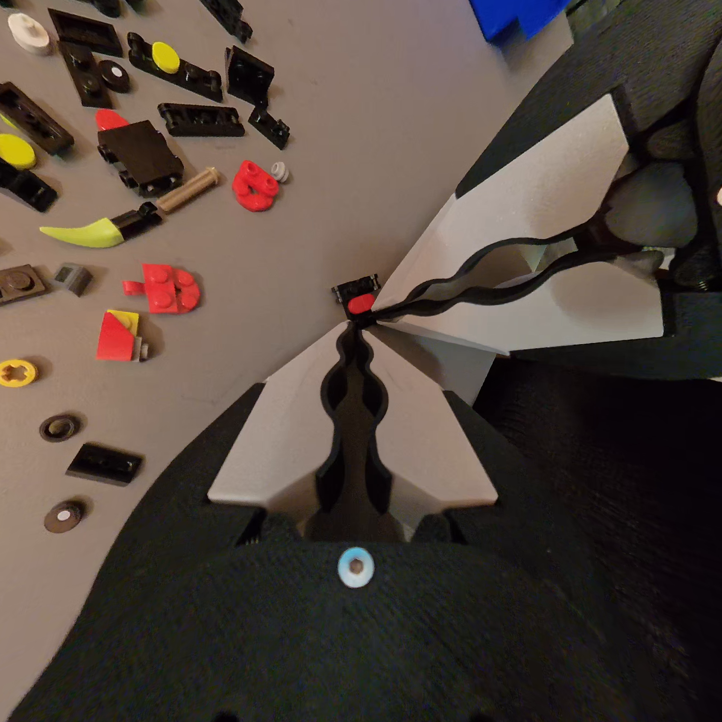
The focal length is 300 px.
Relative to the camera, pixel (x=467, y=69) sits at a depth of 228 mm.
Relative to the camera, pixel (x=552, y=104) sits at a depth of 76 mm.
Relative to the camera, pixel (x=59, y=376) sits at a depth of 90 mm.
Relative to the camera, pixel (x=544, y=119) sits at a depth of 78 mm.
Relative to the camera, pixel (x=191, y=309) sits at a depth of 109 mm.
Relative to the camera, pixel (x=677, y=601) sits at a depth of 130 mm.
